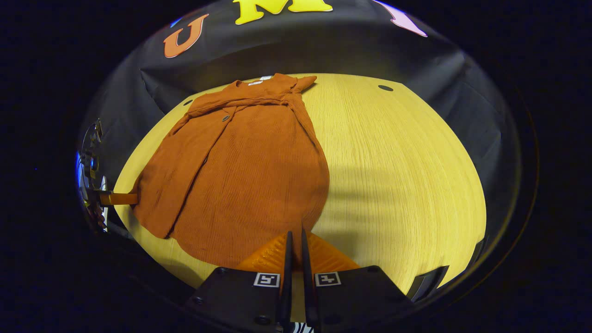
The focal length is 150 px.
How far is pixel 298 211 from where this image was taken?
0.16 meters

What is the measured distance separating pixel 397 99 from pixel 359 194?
0.38 meters

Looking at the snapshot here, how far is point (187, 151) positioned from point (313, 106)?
30.2 centimetres

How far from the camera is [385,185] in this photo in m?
0.17

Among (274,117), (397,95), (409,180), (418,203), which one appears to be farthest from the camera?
(397,95)

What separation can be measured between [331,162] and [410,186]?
12.4 cm

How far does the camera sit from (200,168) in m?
0.21

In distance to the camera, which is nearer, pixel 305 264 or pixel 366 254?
pixel 305 264

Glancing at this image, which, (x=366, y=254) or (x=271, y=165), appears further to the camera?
(x=271, y=165)

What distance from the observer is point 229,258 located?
12.9cm

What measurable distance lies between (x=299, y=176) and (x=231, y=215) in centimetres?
10.5

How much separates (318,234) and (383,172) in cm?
12.8

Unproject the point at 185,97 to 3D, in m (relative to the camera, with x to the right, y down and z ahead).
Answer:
(-0.666, -0.499, 0.590)

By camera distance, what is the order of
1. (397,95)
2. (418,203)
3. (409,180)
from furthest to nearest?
(397,95) → (409,180) → (418,203)

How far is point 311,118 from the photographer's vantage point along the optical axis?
27.7 centimetres

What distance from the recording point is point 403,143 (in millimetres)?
210

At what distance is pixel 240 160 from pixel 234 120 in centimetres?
14.7

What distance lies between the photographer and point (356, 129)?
0.796 feet

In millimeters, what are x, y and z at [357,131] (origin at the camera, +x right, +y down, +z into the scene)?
(109, -80, 240)

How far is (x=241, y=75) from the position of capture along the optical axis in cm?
50.4

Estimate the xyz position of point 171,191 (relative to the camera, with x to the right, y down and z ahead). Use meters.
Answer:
(-0.219, 0.041, 0.189)

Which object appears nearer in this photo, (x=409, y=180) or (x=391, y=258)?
(x=391, y=258)

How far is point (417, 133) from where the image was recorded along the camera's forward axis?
8.63 inches
